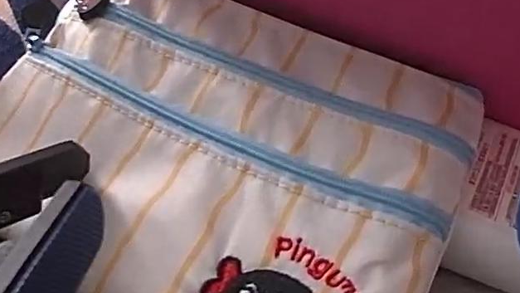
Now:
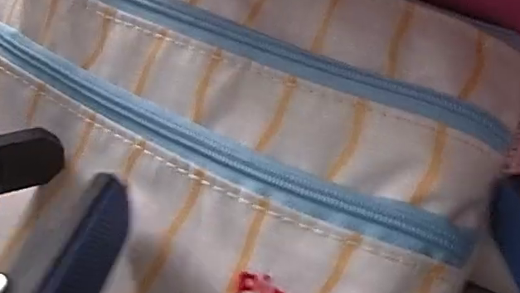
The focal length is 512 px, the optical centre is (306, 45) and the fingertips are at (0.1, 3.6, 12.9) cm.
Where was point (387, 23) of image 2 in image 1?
[385, 77]
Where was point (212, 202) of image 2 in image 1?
[255, 187]
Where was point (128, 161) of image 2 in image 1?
[180, 157]
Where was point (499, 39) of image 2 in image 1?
[464, 92]
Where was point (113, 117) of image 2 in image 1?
[171, 124]
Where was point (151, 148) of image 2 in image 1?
[204, 147]
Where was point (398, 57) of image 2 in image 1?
[393, 98]
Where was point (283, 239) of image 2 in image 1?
[312, 213]
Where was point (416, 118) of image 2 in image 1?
[407, 137]
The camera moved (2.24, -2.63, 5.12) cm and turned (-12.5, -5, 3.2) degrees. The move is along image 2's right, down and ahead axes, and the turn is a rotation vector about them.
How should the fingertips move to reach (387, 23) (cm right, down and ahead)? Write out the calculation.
In image 1: (385, 77)
Lens distortion: small
Corrected for the turn = (385, 77) rotated by (12.5, 5, -3.2) degrees = (431, -42)
Disparity in y = -42 - 23 = -65 px
Pixels from centre = -42 - 45 = -87 px
Depth = (focal length * move down - pixels from centre * move ahead) / disparity = (512 * (-2.63) - (-87) * 5.12) / (-65) = (-1346.56 - (-445.44)) / (-65) = -901.12 / (-65) = 13.9 cm
Right of the camera = (x - centre x) * depth / focal length = (387 - 306) * 13.9 / 512 = 2.2 cm
Down from the camera = (y - centre y) * depth / focal length = (23 - 45) * 13.9 / 512 = -0.6 cm
From the fingertips = (right, down, depth) - fingertips = (2.2, -0.6, 13.9) - (0.1, 3.6, 12.9) = (2.1, -4.2, 1.0) cm
Between the fingers? no
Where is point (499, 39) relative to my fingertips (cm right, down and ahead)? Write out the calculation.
In image 1: (464, 92)
Lens distortion: small
Corrected for the turn = (464, 92) rotated by (12.5, 5, -3.2) degrees = (515, -31)
Disparity in y = -31 - 39 = -70 px
Pixels from centre = -31 - 45 = -76 px
Depth = (focal length * move down - pixels from centre * move ahead) / disparity = (512 * (-2.63) - (-76) * 5.12) / (-70) = (-1346.56 - (-389.12)) / (-70) = -957.44 / (-70) = 13.7 cm
Right of the camera ≈ 5.4 cm
Down from the camera ≈ -0.2 cm
From the fingertips = (right, down, depth) - fingertips = (5.4, -0.2, 13.7) - (0.1, 3.6, 12.9) = (5.3, -3.8, 0.8) cm
Between the fingers? no
